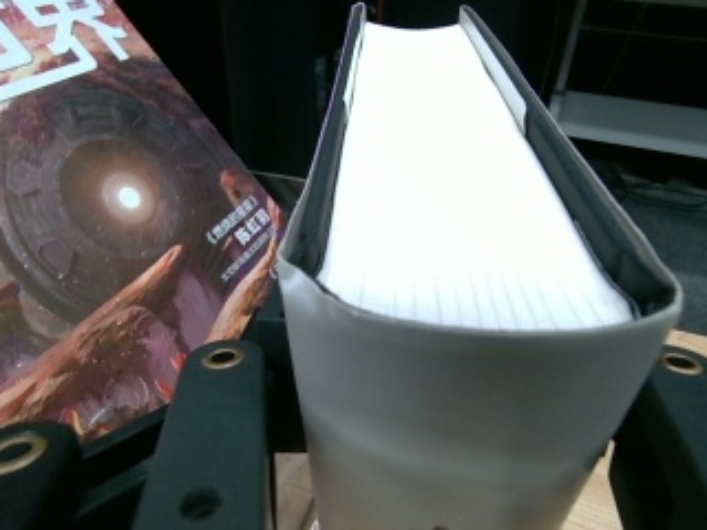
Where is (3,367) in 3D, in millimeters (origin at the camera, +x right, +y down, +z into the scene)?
(-108, 32, 155)

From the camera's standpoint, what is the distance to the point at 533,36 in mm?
1405

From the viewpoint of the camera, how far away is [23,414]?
0.156m

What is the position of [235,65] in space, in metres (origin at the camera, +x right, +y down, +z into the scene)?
(-0.339, -0.579, 1.407)

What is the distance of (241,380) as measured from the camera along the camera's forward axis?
71mm

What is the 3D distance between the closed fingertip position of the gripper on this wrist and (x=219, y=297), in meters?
0.130

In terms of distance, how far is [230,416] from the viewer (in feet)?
0.209

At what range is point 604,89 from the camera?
1569mm

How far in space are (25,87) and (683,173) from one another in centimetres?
210.2

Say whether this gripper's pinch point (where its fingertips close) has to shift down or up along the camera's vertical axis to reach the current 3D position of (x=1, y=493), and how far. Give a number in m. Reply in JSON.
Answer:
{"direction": "down", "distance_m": 0.019}

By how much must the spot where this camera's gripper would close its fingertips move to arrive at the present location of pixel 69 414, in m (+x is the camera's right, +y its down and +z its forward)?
(-0.110, 0.043, 0.053)

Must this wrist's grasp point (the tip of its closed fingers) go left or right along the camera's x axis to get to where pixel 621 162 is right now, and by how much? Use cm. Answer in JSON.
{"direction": "right", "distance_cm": 104.9}

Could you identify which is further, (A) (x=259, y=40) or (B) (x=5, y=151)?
(A) (x=259, y=40)

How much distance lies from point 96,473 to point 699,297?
157.8 cm

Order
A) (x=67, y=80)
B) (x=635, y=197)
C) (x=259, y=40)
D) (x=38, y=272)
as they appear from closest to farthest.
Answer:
(x=38, y=272)
(x=67, y=80)
(x=259, y=40)
(x=635, y=197)

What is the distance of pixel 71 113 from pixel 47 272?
6.4 cm

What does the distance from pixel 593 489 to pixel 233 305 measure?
0.208 m

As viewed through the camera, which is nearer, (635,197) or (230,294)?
(230,294)

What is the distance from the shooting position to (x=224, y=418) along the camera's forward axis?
6.3cm

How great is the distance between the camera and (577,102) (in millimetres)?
1500

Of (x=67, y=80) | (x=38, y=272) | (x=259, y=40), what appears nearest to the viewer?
(x=38, y=272)

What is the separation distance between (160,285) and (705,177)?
6.855 feet

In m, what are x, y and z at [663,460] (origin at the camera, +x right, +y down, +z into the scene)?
(0.040, 0.025, 0.060)

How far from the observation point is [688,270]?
137.3cm

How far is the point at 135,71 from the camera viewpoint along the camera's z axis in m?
0.217

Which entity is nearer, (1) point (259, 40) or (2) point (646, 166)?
(1) point (259, 40)
